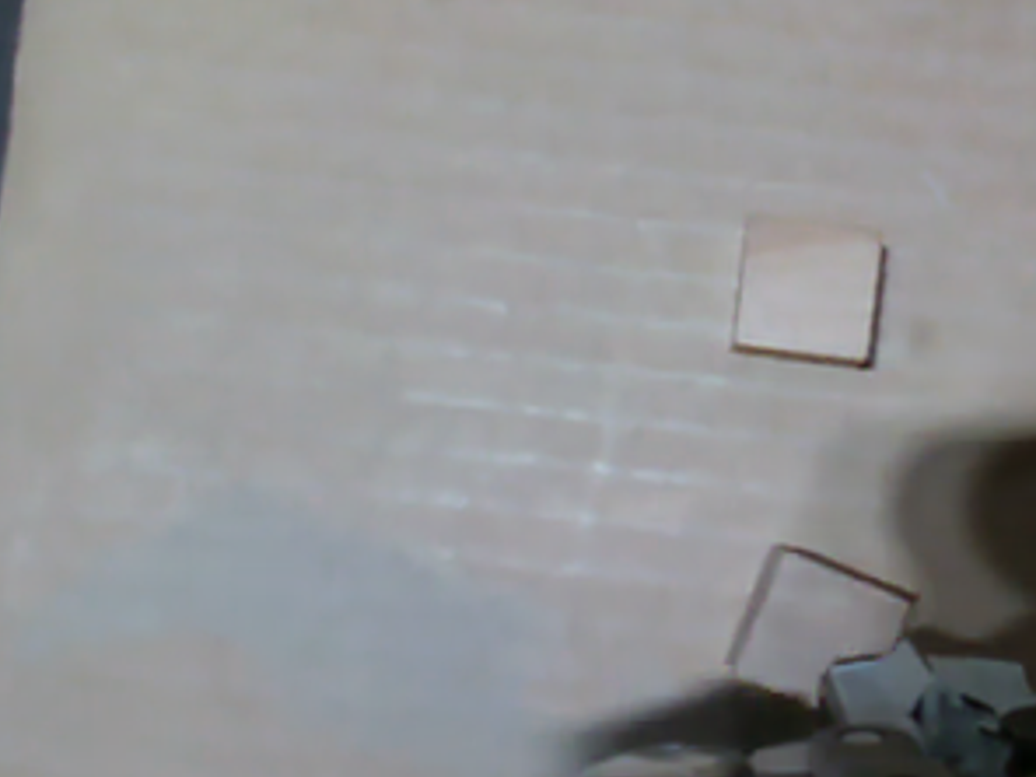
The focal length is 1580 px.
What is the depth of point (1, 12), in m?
0.275
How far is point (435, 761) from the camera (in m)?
0.243
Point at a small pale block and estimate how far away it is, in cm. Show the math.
Pixel: (813, 260)
Endpoints: (738, 282), (878, 298)
Span in the image = √((878 − 738)² + (298 − 282)²) = 141 px
True span ≈ 2.1 cm
Depth = focal length × true span / span in the image = 1580 × 2.1 / 141 = 23.5 cm
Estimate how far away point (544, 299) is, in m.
0.250
